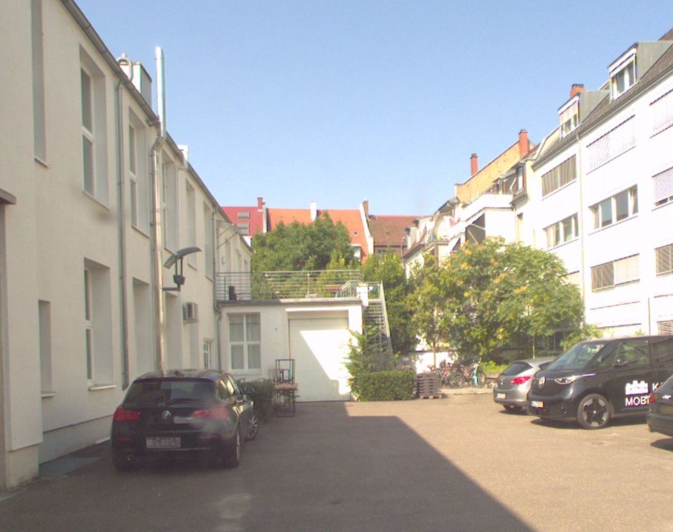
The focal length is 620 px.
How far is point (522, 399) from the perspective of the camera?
15.0m

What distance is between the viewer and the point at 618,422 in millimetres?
13066

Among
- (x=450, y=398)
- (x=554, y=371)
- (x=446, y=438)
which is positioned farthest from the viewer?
(x=450, y=398)

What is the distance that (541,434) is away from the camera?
11.4m

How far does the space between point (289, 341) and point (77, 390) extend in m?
14.3

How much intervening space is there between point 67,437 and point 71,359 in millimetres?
1325

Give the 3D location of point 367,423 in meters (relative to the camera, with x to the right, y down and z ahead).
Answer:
(0.79, 3.74, 14.41)

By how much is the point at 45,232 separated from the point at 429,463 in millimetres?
6963

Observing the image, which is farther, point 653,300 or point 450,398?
point 653,300

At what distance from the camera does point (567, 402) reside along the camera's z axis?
12.1 meters

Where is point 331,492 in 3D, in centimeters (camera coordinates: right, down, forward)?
(-5, 271, 718)

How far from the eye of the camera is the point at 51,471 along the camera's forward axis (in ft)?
29.2

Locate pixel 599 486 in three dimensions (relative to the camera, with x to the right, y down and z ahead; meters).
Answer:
(3.05, 2.50, 6.64)

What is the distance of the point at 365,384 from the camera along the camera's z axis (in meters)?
22.2

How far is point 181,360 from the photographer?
722 inches

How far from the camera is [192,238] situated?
21.7 metres

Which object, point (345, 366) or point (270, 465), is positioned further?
point (345, 366)

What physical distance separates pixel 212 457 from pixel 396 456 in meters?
2.89

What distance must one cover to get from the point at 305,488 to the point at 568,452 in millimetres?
4520

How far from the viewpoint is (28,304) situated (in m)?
8.28

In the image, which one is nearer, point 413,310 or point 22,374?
point 22,374

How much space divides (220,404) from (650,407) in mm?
6712

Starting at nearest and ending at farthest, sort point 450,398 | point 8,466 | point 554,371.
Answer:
point 8,466 < point 554,371 < point 450,398
